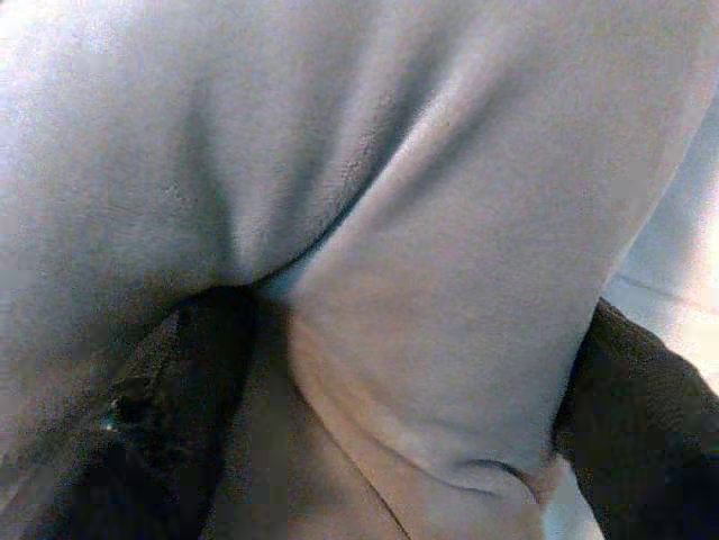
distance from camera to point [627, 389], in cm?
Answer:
6.6 cm
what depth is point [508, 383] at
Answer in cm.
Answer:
7.3 cm
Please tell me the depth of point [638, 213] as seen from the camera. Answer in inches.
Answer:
2.7 in
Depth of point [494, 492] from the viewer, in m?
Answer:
0.082 m
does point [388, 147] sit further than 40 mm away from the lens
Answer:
Yes
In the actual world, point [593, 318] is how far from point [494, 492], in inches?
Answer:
1.4 in
